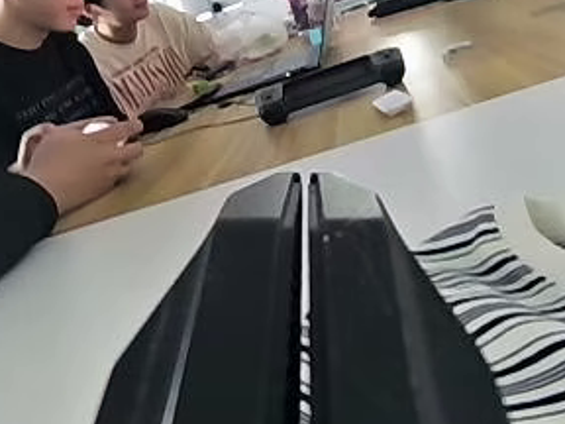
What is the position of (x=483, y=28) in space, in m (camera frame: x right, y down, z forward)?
(0.296, -0.270, 0.836)

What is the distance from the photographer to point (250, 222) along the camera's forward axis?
0.077 metres

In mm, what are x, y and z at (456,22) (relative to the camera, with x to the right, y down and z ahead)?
(290, -317, 952)

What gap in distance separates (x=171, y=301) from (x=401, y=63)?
682mm

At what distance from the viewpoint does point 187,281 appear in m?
0.069

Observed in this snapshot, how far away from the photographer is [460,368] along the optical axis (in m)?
0.059

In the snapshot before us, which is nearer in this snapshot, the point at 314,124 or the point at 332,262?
the point at 332,262

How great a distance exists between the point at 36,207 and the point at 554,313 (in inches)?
20.22

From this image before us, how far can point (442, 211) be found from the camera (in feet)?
1.151

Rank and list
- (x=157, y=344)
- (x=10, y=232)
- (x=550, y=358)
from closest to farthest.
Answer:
(x=157, y=344) < (x=550, y=358) < (x=10, y=232)

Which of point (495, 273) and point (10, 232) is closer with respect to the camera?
point (495, 273)

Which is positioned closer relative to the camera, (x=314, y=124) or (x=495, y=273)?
(x=495, y=273)

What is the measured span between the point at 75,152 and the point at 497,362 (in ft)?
1.873

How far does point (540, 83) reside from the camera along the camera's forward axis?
0.514 metres

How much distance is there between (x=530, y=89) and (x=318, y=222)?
48.7 cm

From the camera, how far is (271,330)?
0.062m

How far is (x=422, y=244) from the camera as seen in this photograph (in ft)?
1.060

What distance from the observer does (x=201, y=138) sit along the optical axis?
32.00 inches

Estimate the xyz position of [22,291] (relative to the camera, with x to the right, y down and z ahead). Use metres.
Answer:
(-0.209, 0.063, 0.504)

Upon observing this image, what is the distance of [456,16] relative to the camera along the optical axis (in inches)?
40.00

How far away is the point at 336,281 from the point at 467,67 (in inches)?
25.53

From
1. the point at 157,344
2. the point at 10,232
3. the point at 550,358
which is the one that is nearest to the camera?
the point at 157,344

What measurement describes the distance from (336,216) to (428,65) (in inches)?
27.93
